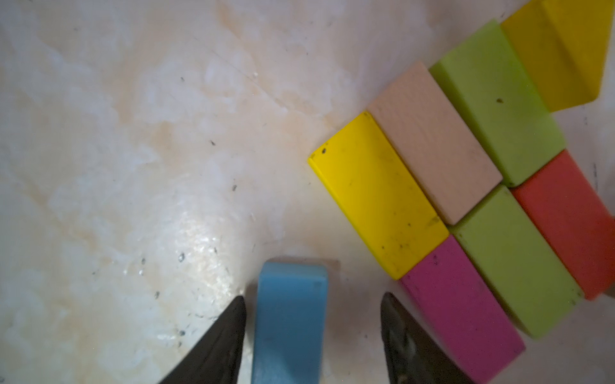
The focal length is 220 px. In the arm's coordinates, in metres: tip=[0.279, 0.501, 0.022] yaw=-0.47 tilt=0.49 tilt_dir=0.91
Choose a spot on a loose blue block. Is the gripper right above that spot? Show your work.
Loose blue block: pixel (289, 332)
Spot straight below the gripper: (309, 312)
Gap right in the picture ~ -0.009 m
Gap up in the picture ~ -0.002 m
Picture right, in the arm's axes = (cos(yaw), sin(yaw)) = (cos(-0.47), sin(-0.47)) = (0.892, -0.453)
Picture up, in the arm's axes = (-sin(yaw), cos(yaw)) = (0.453, 0.892)
Move = gap right * picture right + gap up * picture up = -0.009 * (0.892, -0.453) + (-0.002) * (0.453, 0.892) = (-0.009, 0.002) m
Goal = tip + move = (0.279, 0.501) + (-0.009, 0.002) = (0.270, 0.503) m
Length of the move = sqrt((-0.009)**2 + 0.002**2) = 0.009 m
Lined up (within 0.02 m)? 0.009 < 0.02, so yes
